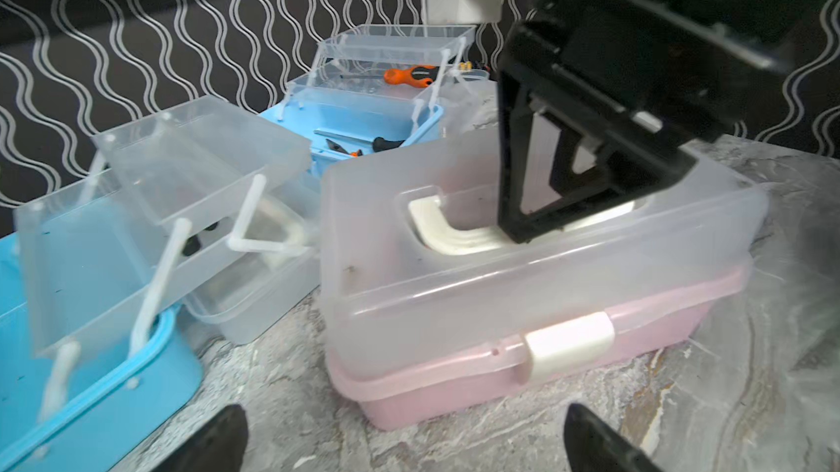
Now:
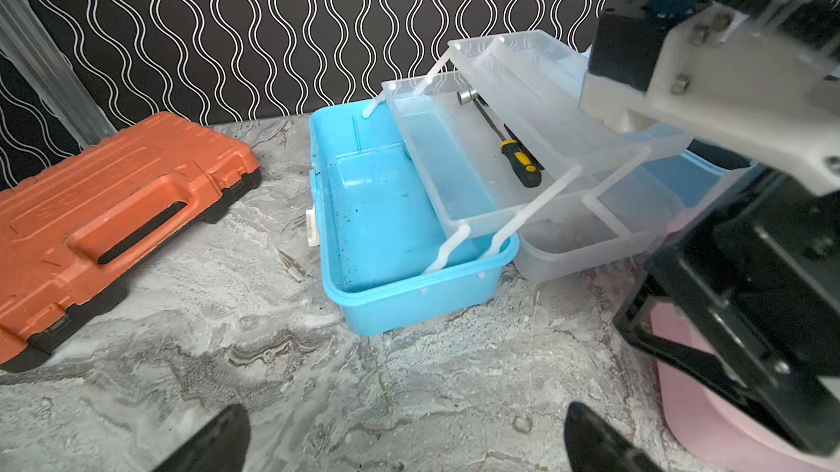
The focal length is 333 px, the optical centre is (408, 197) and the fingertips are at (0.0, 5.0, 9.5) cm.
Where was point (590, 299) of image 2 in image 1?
[307, 327]
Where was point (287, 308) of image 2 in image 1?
out of view
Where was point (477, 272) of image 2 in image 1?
[119, 384]
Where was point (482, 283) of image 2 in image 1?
[151, 388]
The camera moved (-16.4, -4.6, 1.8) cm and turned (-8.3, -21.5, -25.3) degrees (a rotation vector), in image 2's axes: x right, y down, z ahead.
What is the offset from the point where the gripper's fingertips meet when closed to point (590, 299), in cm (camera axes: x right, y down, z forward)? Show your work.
Same point in image 1: (307, 327)
Lens distortion: small
Corrected for the turn = (307, 327) rotated by (8.3, 21.5, 25.3) degrees = (402, 245)
Shift in x = 402 − 590 = -188 px
Pixels from centre = 402 − 408 = -6 px
Depth = (focal length × move right − pixels from centre × move ahead) / shift = (333 × (-16.4) − (-6) × 1.8) / (-188) = (-5461.2 − (-10.8)) / (-188) = -5450.4 / (-188) = 29.0 cm
Right of the camera ≈ 15.9 cm
Down from the camera ≈ 8.3 cm
Offset = (right, down, depth) − fingertips = (15.9, 8.3, 29.0) − (0.0, 5.0, 9.5) = (15.9, 3.3, 19.5) cm
Between the fingers? no
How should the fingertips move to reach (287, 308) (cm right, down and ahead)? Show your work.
Same point in image 1: out of view, so can't triangulate
Depth ≈ 31.0 cm
Right of the camera ≈ -11.2 cm
Down from the camera ≈ 9.7 cm
Offset = (right, down, depth) − fingertips = (-11.2, 9.7, 31.0) − (0.0, 5.0, 9.5) = (-11.2, 4.7, 21.5) cm
Between the fingers? no
